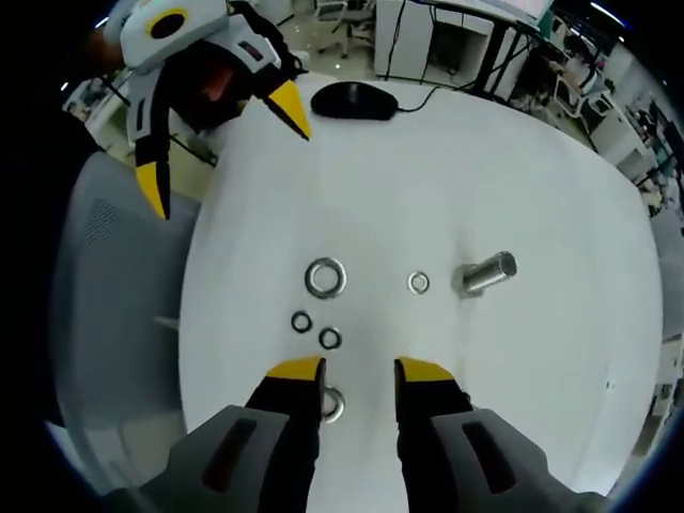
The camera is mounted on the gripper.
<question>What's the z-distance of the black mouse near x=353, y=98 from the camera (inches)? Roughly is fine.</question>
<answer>The depth is 9 in.</answer>
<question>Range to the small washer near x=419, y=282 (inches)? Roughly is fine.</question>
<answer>About 7 in from the camera.</answer>
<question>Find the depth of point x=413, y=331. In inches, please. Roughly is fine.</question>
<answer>Close to 7 in.</answer>
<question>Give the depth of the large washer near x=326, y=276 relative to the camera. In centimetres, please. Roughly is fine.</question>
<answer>The large washer near x=326, y=276 sits about 19 cm away.</answer>
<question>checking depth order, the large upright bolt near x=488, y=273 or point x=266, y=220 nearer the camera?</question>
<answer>the large upright bolt near x=488, y=273</answer>
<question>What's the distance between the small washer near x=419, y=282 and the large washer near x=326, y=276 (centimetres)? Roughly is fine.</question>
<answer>8 cm or so.</answer>
